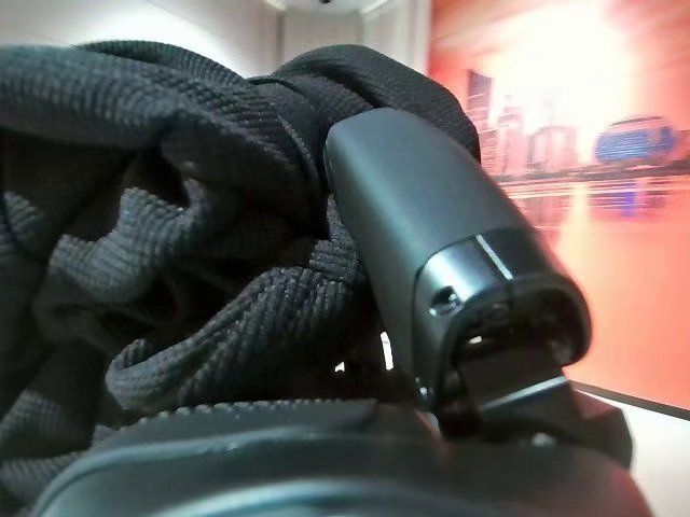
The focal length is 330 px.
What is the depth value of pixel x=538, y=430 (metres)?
Pixel x=538, y=430 sits about 0.052 metres away.
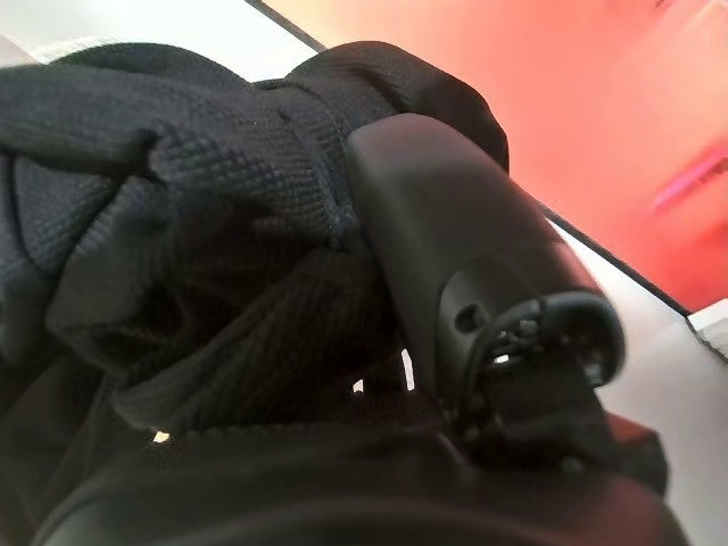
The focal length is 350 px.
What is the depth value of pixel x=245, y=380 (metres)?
Pixel x=245, y=380 sits about 0.065 metres away.
